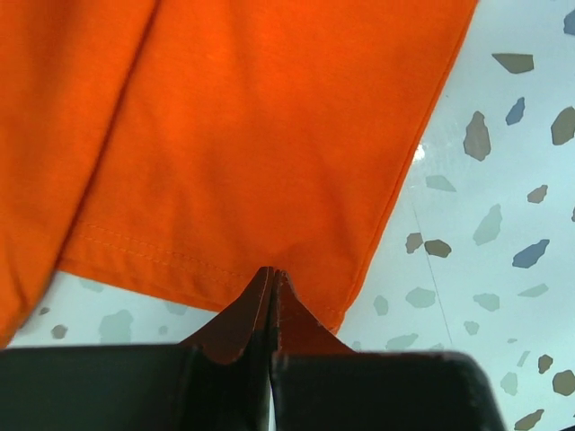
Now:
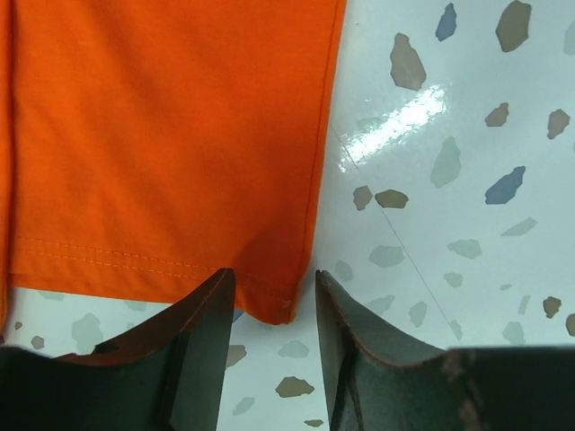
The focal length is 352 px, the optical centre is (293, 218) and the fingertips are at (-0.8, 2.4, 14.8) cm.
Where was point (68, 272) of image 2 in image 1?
[121, 265]
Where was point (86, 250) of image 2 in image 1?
[147, 247]
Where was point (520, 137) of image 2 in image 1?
[551, 215]
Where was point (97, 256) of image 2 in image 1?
[156, 254]
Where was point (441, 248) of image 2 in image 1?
[468, 298]
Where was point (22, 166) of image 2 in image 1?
[108, 155]
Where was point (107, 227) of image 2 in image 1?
[175, 228]
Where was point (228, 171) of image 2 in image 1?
[306, 197]
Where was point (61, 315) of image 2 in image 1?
[94, 307]
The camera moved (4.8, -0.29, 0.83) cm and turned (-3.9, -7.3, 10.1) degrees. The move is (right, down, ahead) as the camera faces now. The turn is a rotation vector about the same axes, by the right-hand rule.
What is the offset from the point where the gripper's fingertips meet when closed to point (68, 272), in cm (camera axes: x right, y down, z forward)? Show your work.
Match in image 1: (121, 265)
Lens distortion: small
With the camera's turn undone = (121, 265) rotated by (3.9, 7.3, -10.1) degrees = (183, 263)
Shift in x = 183 − 68 = 115 px
Pixels from centre = 183 − 293 = -110 px
Depth = (focal length × move right − pixels from centre × move ahead) / shift = (352 × 4.8 − (-110) × 0.83) / 115 = (1689.6 − (-91.3)) / 115 = 1780.9 / 115 = 15.5 cm
Right of the camera = (x − centre x) × depth / focal length = (68 − 293) × 15.5 / 352 = -9.9 cm
Down from the camera = (y − centre y) × depth / focal length = (272 − 218) × 15.5 / 352 = 2.4 cm
From the fingertips = (right, down, depth) − fingertips = (-9.9, 2.4, 15.5) − (-0.8, 2.4, 14.8) = (-9.1, 0.0, 0.7) cm
Between the fingers? no
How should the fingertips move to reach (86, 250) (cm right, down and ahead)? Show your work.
Match in image 1: (147, 247)
Lens distortion: small
With the camera's turn undone = (147, 247) rotated by (3.9, 7.3, -10.1) degrees = (202, 242)
Shift in x = 202 − 86 = 116 px
Pixels from centre = 202 − 293 = -91 px
Depth = (focal length × move right − pixels from centre × move ahead) / shift = (352 × 4.8 − (-91) × 0.83) / 116 = (1689.6 − (-75.53)) / 116 = 1765.13 / 116 = 15.2 cm
Right of the camera = (x − centre x) × depth / focal length = (86 − 293) × 15.2 / 352 = -8.9 cm
Down from the camera = (y − centre y) × depth / focal length = (250 − 218) × 15.2 / 352 = 1.4 cm
From the fingertips = (right, down, depth) − fingertips = (-8.9, 1.4, 15.2) − (-0.8, 2.4, 14.8) = (-8.1, -1.0, 0.4) cm
Between the fingers? no
